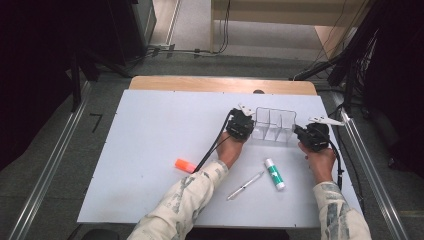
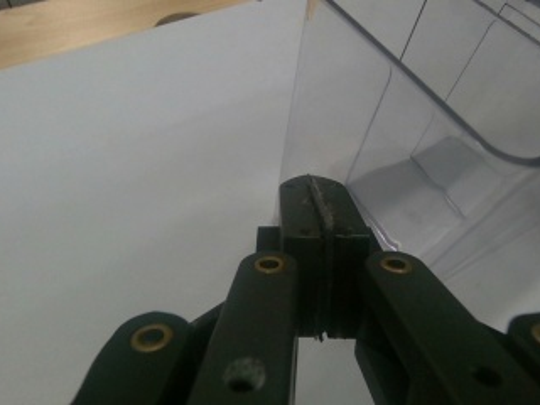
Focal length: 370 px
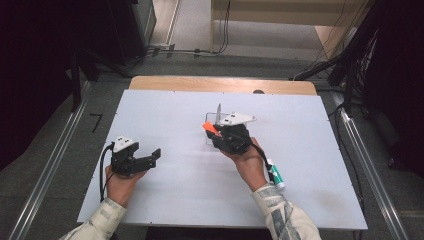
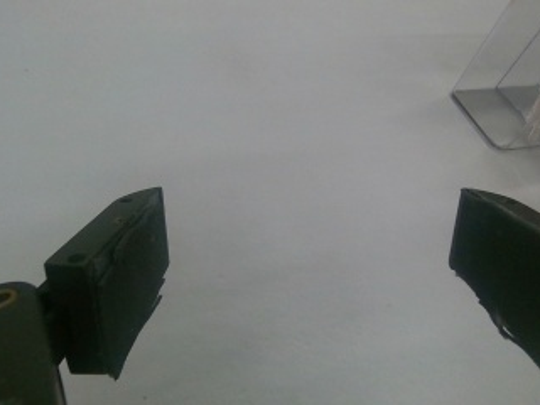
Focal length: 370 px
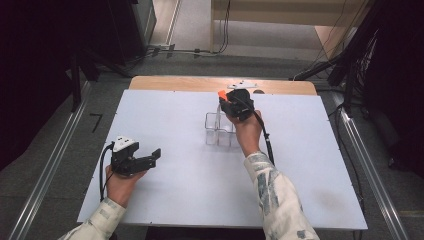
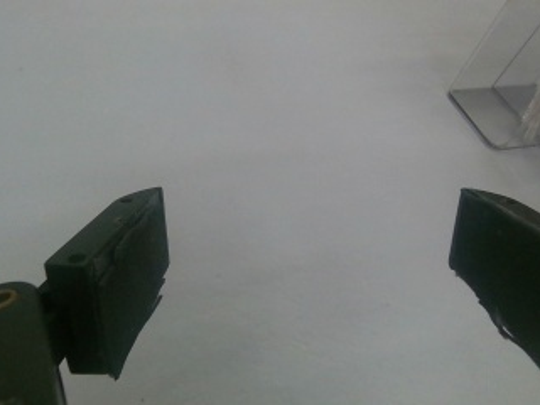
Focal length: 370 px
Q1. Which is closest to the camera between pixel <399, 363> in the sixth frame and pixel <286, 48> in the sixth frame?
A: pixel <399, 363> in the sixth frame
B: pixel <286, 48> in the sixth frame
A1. A

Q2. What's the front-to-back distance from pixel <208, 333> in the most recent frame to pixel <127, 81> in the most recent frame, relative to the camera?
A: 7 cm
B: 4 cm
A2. A

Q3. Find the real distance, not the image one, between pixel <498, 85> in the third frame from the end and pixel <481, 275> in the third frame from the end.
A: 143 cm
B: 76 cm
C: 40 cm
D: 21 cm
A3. D

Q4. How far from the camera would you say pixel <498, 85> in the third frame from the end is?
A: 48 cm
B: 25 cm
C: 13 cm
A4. B

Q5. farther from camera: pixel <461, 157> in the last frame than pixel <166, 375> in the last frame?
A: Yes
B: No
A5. A

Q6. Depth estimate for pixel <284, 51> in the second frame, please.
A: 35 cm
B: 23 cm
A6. B

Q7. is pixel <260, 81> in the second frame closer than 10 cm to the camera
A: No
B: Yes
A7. A

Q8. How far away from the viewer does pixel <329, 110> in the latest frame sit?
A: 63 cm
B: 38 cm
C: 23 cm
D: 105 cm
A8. C

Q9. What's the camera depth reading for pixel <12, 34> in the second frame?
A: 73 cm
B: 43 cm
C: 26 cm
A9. C

